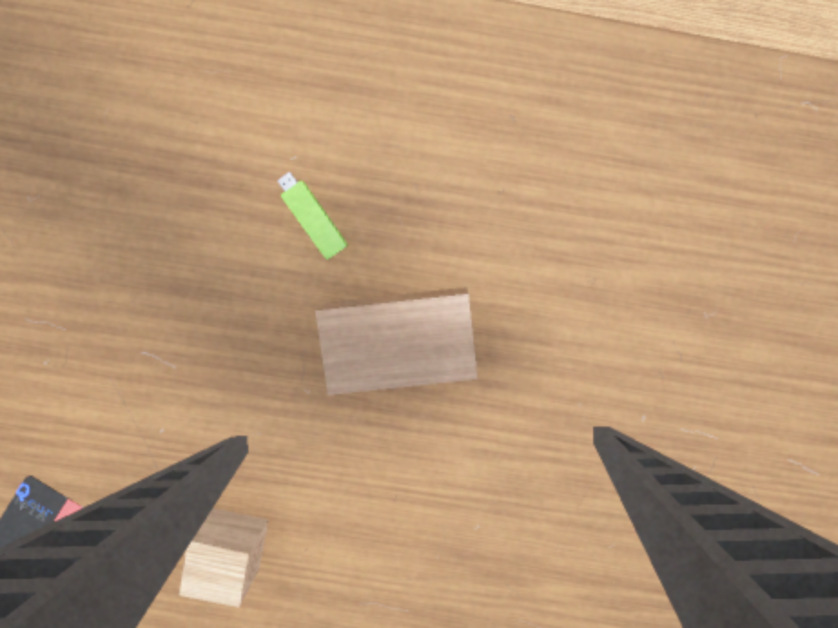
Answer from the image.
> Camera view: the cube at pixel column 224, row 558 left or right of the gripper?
Confirmed: left.
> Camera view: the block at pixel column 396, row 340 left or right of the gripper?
Confirmed: left.
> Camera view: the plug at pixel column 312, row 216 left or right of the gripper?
Confirmed: left.
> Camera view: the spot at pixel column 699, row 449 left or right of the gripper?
Confirmed: right.
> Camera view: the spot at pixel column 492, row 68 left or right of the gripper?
Confirmed: right.
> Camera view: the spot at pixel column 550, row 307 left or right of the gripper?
Confirmed: right.
